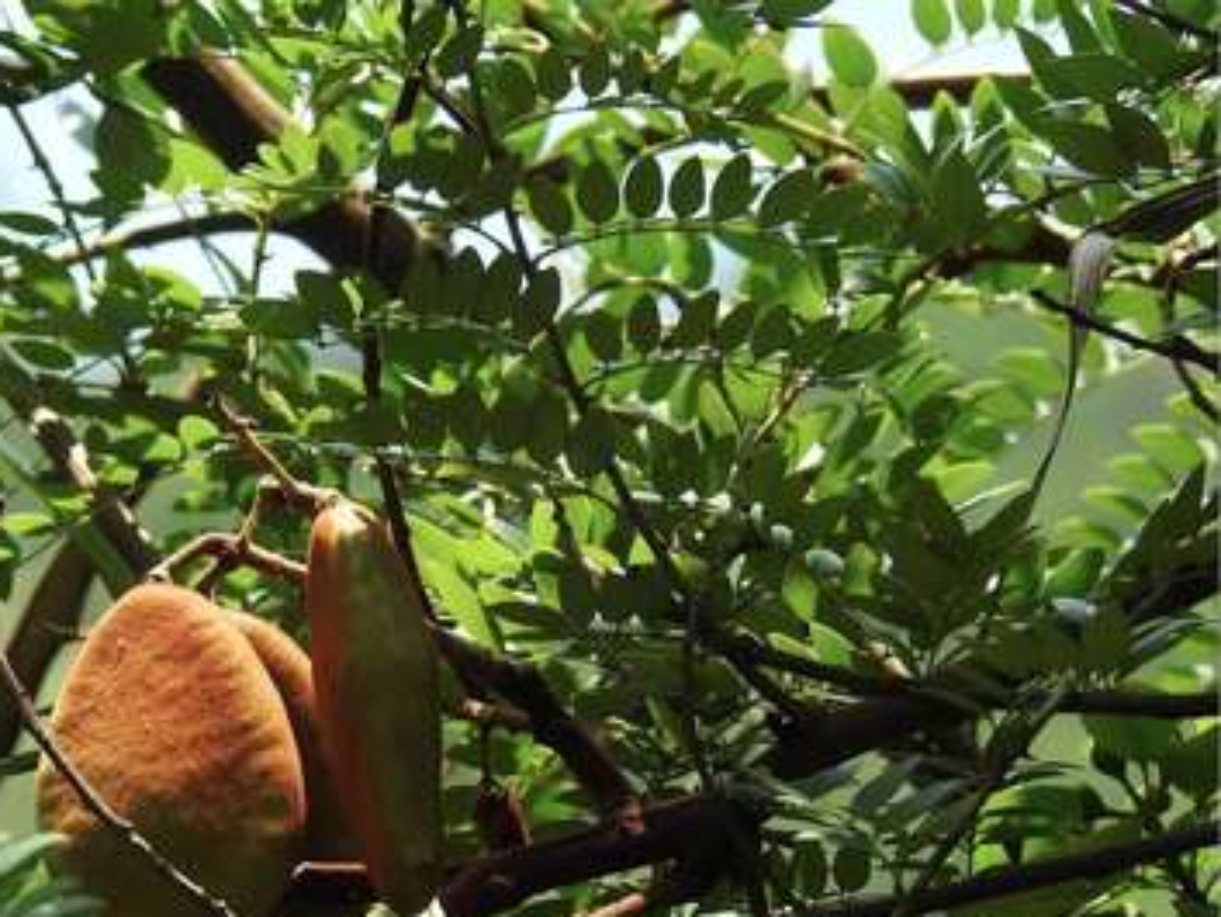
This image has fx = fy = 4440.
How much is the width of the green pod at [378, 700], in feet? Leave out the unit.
0.1
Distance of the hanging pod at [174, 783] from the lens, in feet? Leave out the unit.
4.2
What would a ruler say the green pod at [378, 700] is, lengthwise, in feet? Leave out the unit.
0.4
